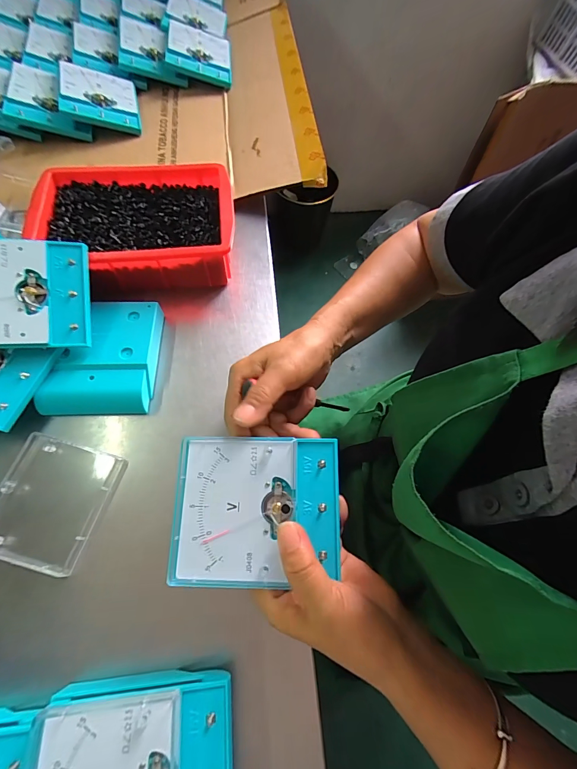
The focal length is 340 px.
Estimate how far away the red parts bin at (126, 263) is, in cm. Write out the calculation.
Opposite edges: (22, 231), (234, 226)
Real span ≈ 23.7 cm
Span in pixels = √((234 − 22)² + (231 − 226)²) = 212 px
Distance = focal length × real span ÷ span in pixels = 340 × 23.7 ÷ 212 = 38.0 cm
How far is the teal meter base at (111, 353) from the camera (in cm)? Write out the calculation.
Opposite edges: (41, 385), (164, 385)
Real span ≈ 12.1 cm
Span in pixels = 164 − 41 = 123 px
Distance = focal length × real span ÷ span in pixels = 340 × 12.1 ÷ 123 = 33.4 cm
